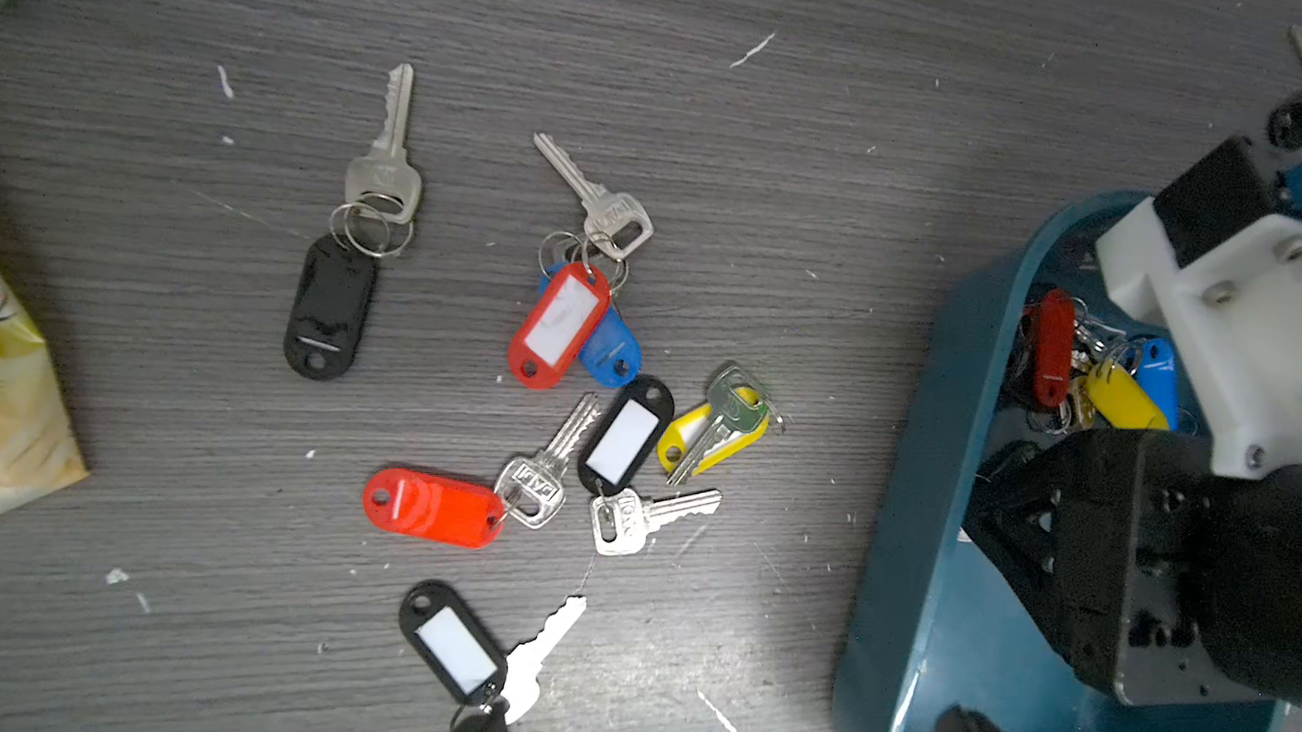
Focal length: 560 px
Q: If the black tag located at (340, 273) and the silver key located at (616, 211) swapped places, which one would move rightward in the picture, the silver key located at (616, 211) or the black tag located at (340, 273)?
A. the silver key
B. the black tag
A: B.
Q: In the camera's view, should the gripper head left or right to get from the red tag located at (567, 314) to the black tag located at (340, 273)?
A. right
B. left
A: B.
